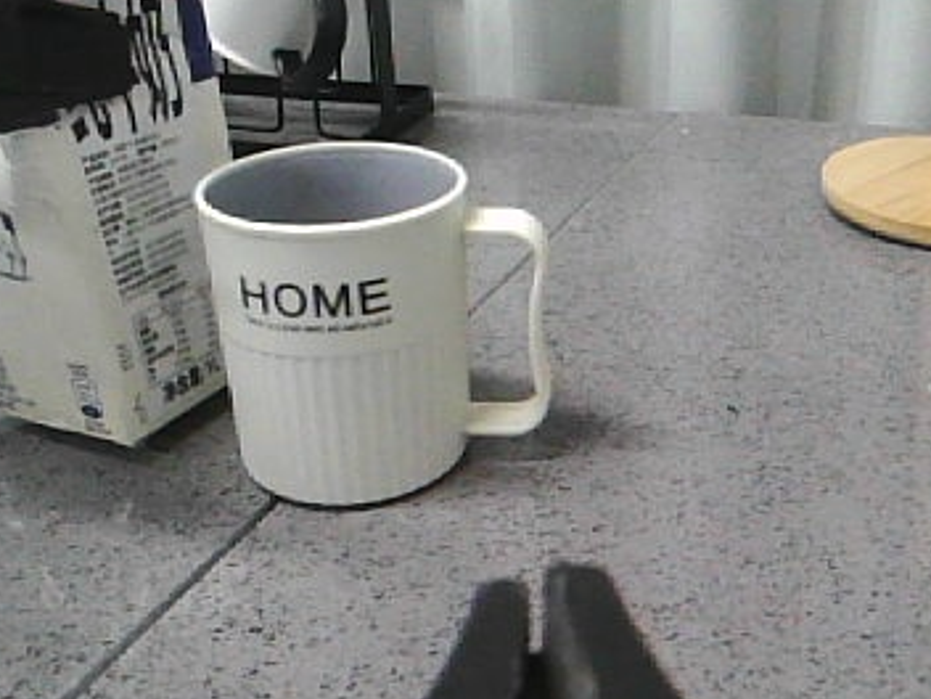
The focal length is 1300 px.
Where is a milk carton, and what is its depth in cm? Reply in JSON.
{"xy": [70, 223], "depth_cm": 38.8}
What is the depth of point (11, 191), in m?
0.39
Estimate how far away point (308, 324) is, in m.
0.38
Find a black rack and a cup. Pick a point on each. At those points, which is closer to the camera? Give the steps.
Black rack: at (387, 104), depth ~ 75.0 cm
Cup: at (334, 242), depth ~ 36.6 cm
Compare the depths: 36.6 < 75.0
Closer: cup
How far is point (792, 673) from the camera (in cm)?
33.6
